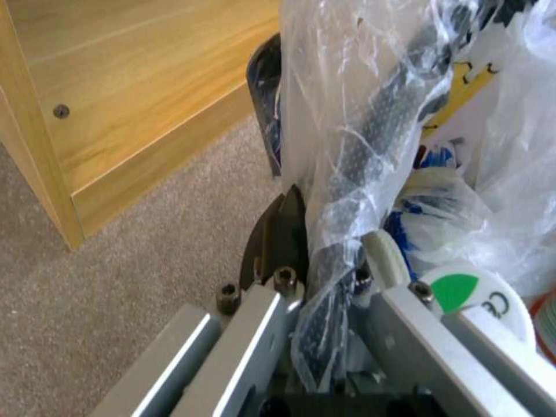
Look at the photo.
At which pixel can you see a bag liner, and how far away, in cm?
column 371, row 115, 9.7 cm
